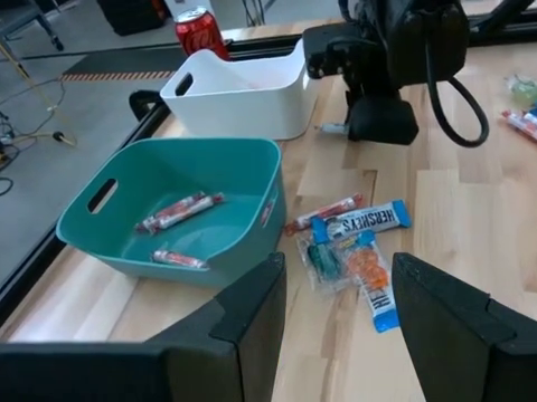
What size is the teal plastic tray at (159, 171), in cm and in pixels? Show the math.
Real size ≈ 21.4 cm
Edges: (64, 212), (285, 212)
Apparent size = 285 − 64 = 221 px
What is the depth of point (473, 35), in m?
0.549
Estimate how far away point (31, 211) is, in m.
1.938
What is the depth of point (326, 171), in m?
0.432
